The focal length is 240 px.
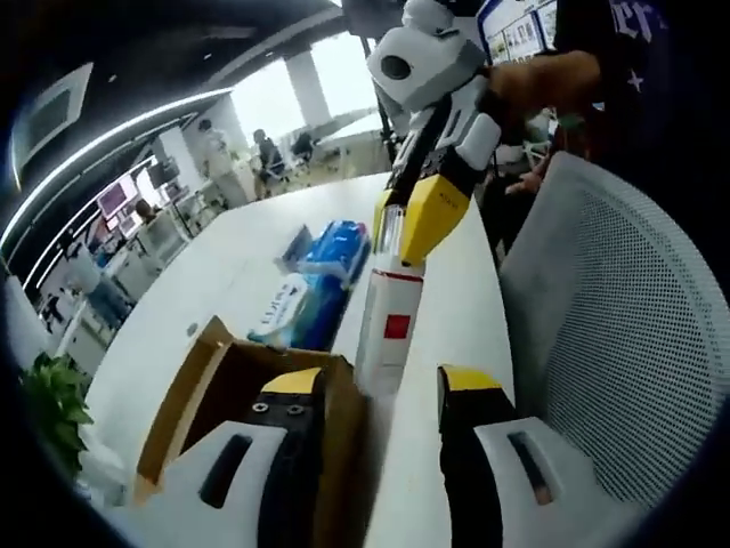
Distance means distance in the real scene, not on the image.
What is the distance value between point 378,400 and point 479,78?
0.318m

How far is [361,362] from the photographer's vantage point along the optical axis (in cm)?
14.5

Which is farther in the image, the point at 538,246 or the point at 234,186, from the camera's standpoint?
the point at 234,186

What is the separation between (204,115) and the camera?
4.135m

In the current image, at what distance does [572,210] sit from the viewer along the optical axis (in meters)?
0.193

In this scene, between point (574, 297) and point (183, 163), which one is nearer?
point (574, 297)

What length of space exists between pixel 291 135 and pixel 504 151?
4250 millimetres

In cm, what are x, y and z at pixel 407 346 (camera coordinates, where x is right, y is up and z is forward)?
(2.0, -5.0, 14.2)

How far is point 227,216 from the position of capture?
99.2 cm

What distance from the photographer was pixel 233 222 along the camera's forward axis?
0.881 meters

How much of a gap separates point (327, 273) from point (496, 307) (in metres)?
0.261

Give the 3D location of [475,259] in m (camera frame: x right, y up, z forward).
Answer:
(0.169, 0.009, 0.387)

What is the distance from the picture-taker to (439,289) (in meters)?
0.358

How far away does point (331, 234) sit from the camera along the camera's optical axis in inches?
17.21

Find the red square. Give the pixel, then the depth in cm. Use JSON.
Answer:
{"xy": [397, 324], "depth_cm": 13.8}

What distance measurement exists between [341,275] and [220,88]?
20.982ft

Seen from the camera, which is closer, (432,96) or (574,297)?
(432,96)

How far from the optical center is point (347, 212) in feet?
2.097
